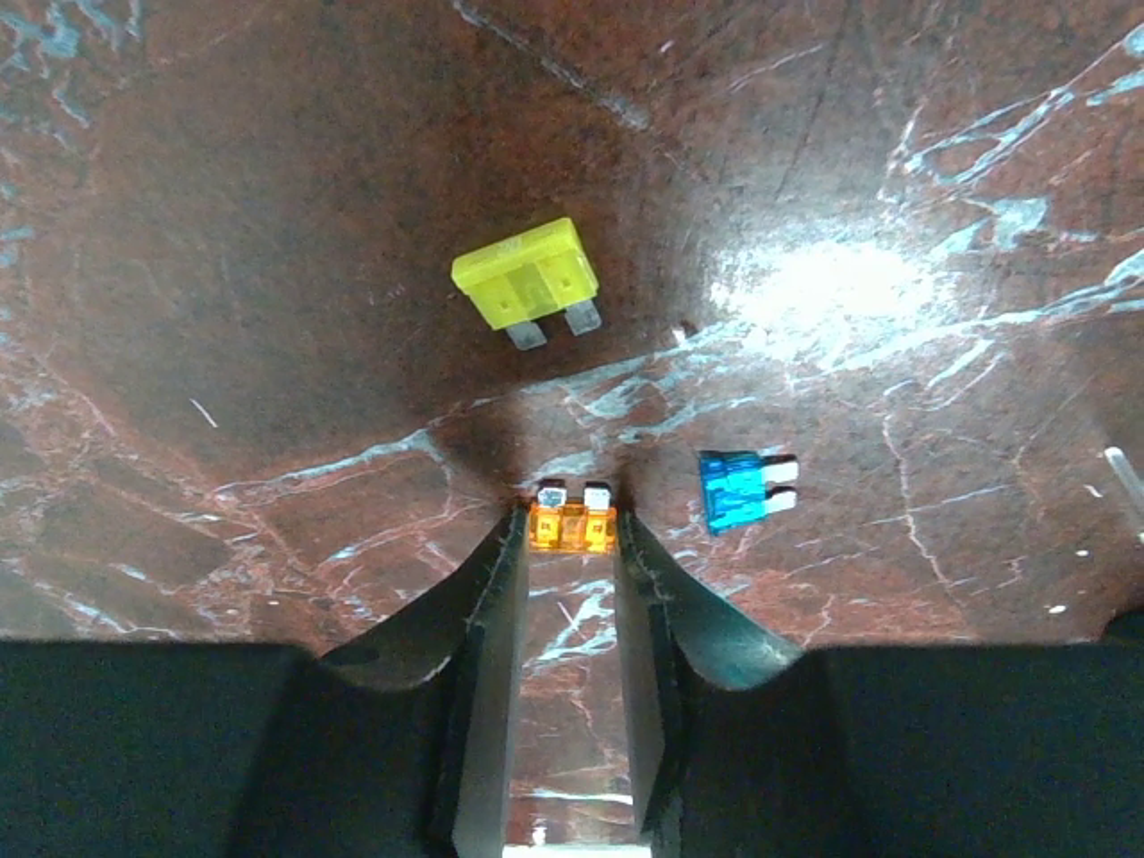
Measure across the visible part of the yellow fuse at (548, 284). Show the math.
Physical size ~ 1.8 cm
Endpoints: (480, 310), (591, 269)
Size in the image = sqrt((591 - 480)**2 + (310 - 269)**2) = 118 px
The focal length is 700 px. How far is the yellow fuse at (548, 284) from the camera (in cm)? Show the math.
Distance from the camera = focal length * physical size / size in the image = 700 * 1.8 / 118 = 10.7 cm
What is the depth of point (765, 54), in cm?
8.4
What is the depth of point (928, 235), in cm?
10.2
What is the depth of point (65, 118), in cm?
9.0
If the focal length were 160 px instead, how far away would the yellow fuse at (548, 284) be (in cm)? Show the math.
Distance from the camera = focal length * physical size / size in the image = 160 * 1.8 / 118 = 2.4 cm
